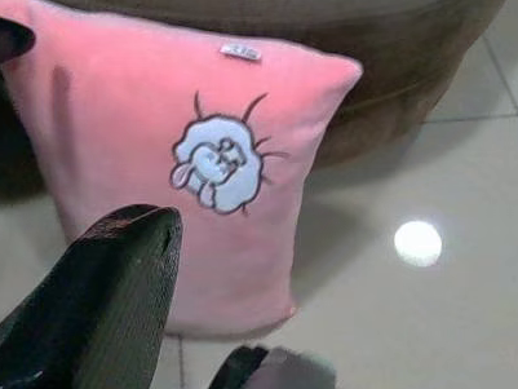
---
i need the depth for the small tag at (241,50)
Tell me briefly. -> Roughly 0.398 meters from the viewpoint.
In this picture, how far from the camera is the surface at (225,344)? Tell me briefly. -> Depth: 0.659 meters.
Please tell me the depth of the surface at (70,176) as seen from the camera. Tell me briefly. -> Depth: 0.440 meters.
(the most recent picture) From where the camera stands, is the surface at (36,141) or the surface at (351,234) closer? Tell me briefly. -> The surface at (36,141) is in front.
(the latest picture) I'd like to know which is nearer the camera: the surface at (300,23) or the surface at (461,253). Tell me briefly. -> The closer one is the surface at (300,23).
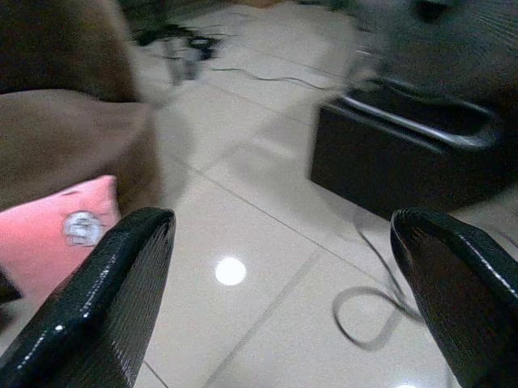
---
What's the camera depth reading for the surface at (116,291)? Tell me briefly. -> Approximately 0.062 meters.
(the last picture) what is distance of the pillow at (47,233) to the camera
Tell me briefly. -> It's 0.661 meters away.
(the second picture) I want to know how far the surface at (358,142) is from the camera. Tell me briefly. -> Approximately 0.994 meters.
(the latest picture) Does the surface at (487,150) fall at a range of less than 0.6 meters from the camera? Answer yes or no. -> no
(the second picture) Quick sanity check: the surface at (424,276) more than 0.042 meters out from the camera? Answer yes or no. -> yes
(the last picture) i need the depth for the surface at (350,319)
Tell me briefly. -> About 0.848 meters.
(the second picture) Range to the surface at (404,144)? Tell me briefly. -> Depth: 0.893 meters.
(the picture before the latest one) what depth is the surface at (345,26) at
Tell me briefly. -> Maybe 0.460 meters.
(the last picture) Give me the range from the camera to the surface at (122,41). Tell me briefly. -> It's roughly 0.859 meters from the lens.
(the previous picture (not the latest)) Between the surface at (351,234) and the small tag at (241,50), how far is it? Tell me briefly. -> 0.407 meters
